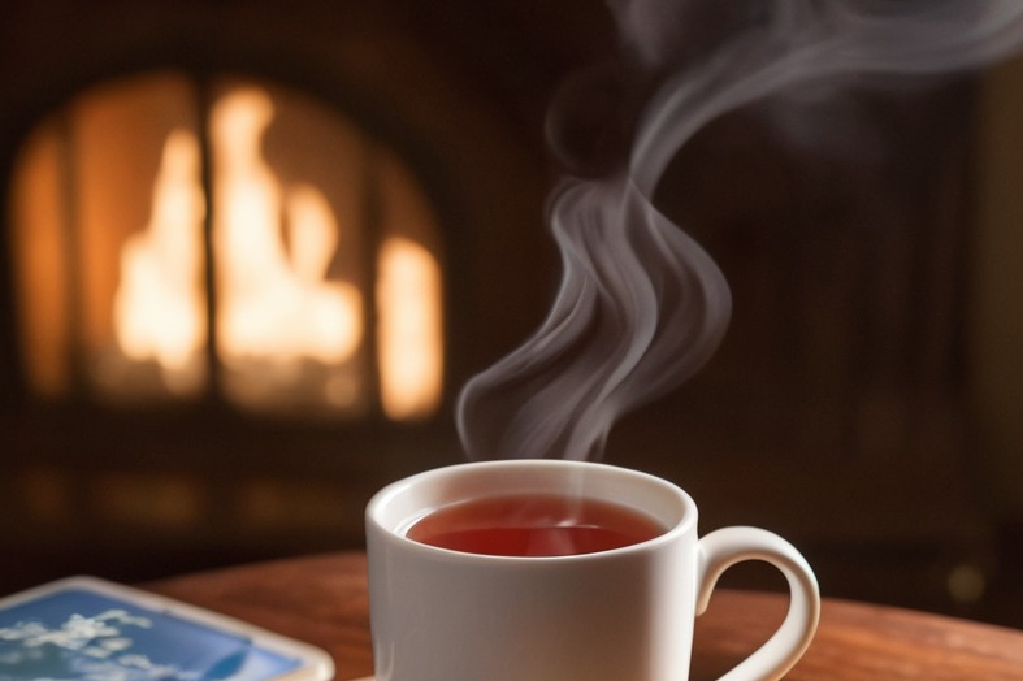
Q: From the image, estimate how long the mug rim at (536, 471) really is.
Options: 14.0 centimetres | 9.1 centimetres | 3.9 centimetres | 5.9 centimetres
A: 9.1 centimetres
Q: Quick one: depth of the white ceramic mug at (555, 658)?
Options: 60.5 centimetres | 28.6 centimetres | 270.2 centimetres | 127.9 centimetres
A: 60.5 centimetres
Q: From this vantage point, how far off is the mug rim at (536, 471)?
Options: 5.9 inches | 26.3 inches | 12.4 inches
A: 26.3 inches
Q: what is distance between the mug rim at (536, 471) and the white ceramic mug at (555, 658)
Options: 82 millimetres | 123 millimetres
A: 82 millimetres
